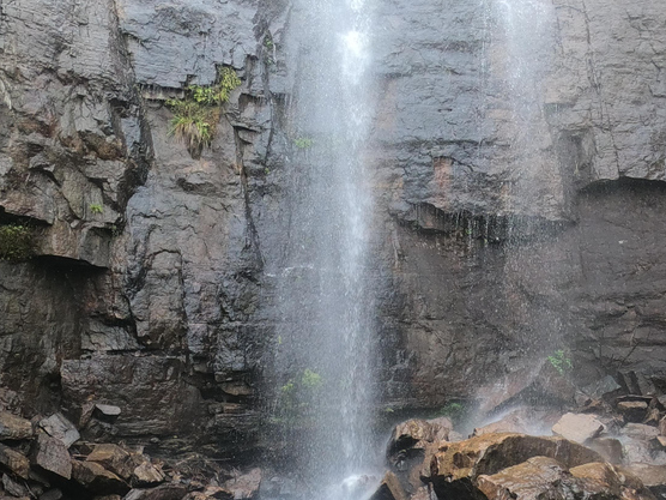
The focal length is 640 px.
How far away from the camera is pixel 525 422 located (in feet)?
37.6

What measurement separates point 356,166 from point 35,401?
23.8ft

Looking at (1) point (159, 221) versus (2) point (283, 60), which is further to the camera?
(2) point (283, 60)

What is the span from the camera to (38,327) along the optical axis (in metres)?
10.3

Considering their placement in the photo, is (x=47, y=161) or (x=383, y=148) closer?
(x=47, y=161)

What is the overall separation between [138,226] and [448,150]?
20.3 feet

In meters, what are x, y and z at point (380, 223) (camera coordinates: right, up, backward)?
(0.94, 0.53, -12.84)

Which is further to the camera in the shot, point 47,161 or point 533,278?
point 533,278

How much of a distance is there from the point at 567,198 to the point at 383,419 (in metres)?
5.81

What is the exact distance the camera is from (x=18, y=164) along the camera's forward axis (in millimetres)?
10357

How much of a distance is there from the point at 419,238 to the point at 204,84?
5139 mm

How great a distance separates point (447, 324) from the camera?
41.1ft

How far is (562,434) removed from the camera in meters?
10.1

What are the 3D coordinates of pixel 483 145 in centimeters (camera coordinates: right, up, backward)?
(305, 212, -1304)

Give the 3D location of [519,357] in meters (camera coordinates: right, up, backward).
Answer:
(3.68, -2.13, -12.66)

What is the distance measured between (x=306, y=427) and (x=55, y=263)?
16.7 ft

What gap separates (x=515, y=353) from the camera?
12.7 metres

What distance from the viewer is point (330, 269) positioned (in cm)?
1242

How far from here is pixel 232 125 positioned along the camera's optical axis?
12.3 metres

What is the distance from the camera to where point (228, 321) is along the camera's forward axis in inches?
439

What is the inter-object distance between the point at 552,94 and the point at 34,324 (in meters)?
10.9
